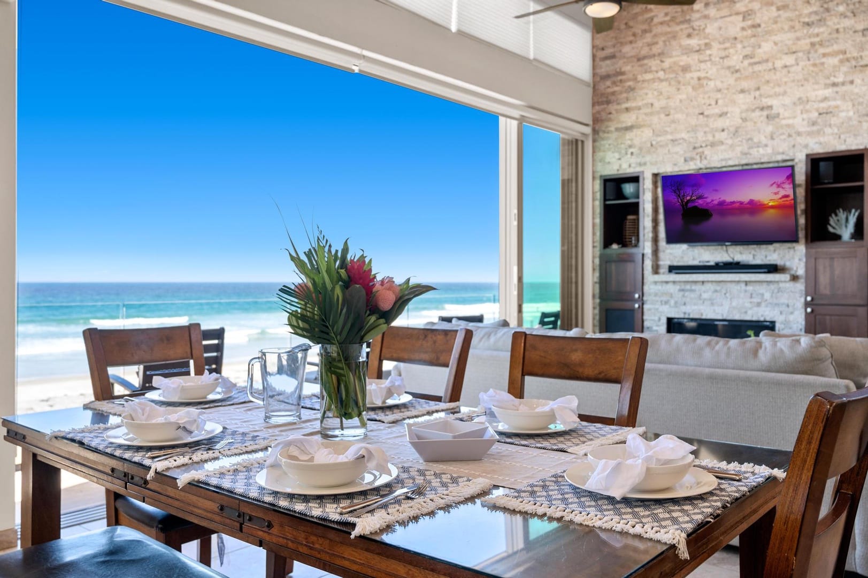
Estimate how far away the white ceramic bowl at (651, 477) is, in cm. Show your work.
Edges: (587, 458), (688, 473)
Real size ≈ 15.3 cm
Apparent size = √((688 - 587)² + (473 - 458)²) = 102 px
Focal length ≈ 710 px
Depth = focal length · real size / apparent size = 710 · 15.3 / 102 = 106.5 cm
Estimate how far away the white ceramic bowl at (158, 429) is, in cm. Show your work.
Edges: (126, 430), (183, 433)
Real size ≈ 11.4 cm
Apparent size = √((183 - 126)² + (433 - 430)²) = 57 px
Depth = focal length · real size / apparent size = 710 · 11.4 / 57 = 142.0 cm
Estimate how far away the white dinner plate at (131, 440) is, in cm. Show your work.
Edges: (105, 437), (222, 431)
Real size ≈ 24.1 cm
Apparent size = √((222 - 105)² + (437 - 431)²) = 117 px
Depth = focal length · real size / apparent size = 710 · 24.1 / 117 = 146.2 cm
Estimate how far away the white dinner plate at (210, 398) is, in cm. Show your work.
Edges: (143, 396), (234, 393)
Real size ≈ 24.9 cm
Apparent size = √((234 - 143)² + (396 - 393)²) = 91 px
Depth = focal length · real size / apparent size = 710 · 24.9 / 91 = 194.3 cm
